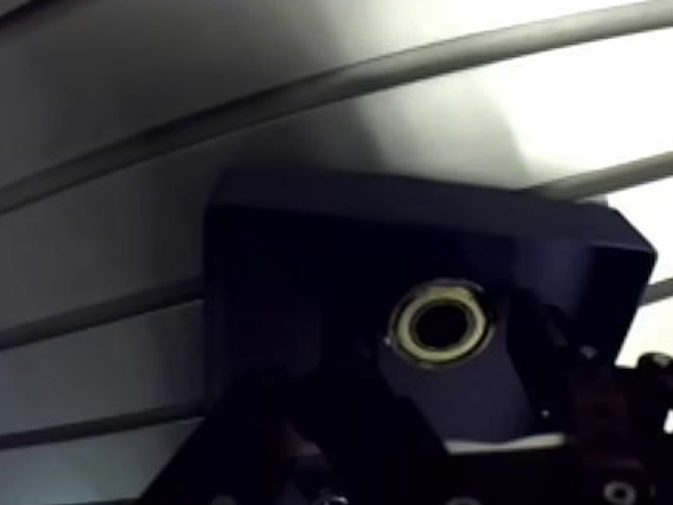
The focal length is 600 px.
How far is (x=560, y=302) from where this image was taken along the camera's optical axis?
0.598 feet

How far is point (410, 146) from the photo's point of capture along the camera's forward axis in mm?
169

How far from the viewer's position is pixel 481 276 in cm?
17.8

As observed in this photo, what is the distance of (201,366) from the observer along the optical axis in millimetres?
205

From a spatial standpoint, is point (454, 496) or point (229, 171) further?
point (229, 171)

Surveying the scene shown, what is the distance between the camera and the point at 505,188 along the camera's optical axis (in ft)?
0.57

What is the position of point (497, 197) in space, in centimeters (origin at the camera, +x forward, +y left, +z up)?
(16.8, -4.7, 1.6)

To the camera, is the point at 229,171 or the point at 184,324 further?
the point at 184,324

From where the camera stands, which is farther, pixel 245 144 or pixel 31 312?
pixel 31 312

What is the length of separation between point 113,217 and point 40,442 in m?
0.12

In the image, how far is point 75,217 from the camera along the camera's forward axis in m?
0.18

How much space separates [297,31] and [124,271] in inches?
3.72

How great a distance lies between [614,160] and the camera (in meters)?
0.17

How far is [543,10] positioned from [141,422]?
0.21 m

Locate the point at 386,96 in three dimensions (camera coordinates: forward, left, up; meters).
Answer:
(0.162, -0.014, 0.043)

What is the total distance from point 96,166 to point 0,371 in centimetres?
10.1

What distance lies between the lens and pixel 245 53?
0.506 ft

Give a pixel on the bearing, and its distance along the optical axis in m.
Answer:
(413, 326), 0.177 m
